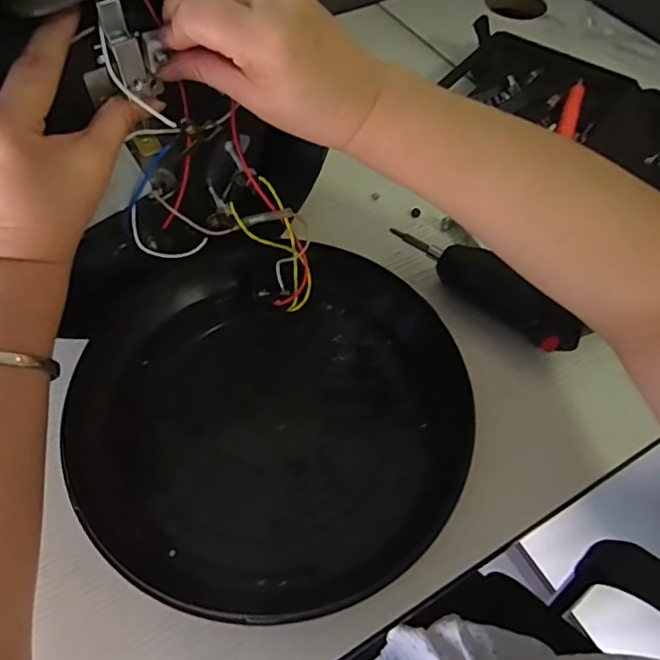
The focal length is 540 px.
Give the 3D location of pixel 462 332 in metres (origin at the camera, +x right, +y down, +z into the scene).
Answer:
(0.106, 0.002, 0.435)

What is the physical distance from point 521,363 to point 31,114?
1.158 feet

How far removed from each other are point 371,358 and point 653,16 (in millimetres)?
692

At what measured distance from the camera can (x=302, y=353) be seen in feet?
1.32

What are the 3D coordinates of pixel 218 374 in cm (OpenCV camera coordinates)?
(-8.2, 3.3, 39.7)

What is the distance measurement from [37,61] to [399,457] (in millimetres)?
294

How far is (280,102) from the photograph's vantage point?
267 millimetres

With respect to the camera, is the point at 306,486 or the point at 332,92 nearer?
the point at 332,92

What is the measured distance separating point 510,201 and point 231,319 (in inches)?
8.96

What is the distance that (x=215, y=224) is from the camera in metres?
0.39

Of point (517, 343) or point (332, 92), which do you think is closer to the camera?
point (332, 92)

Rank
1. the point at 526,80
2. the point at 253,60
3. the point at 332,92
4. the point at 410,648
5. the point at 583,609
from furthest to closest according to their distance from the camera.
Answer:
1. the point at 583,609
2. the point at 526,80
3. the point at 410,648
4. the point at 332,92
5. the point at 253,60

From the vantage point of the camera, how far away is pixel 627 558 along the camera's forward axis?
19.28 inches

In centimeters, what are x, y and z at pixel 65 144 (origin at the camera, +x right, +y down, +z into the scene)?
(-12.5, -8.8, 25.0)

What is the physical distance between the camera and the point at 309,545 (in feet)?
1.07

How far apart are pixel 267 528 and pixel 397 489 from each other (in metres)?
0.09

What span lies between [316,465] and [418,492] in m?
0.07

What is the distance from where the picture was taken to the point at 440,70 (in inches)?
24.75

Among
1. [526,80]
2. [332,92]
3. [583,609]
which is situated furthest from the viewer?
[583,609]

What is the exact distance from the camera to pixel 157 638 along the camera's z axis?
303mm

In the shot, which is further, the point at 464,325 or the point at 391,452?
the point at 464,325

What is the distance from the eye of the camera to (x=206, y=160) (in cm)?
39.2

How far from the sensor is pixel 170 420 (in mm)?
375
